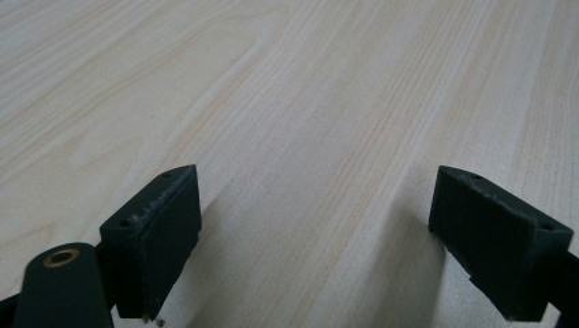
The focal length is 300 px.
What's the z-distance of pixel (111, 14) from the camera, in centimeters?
Roughly 15.6 cm
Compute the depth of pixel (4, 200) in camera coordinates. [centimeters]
Roughly 10.7 cm
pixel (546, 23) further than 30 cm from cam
No
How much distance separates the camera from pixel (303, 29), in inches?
Roughly 6.0 in
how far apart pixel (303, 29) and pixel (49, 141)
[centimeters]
Roughly 12.5 cm
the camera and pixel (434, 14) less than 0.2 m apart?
Yes
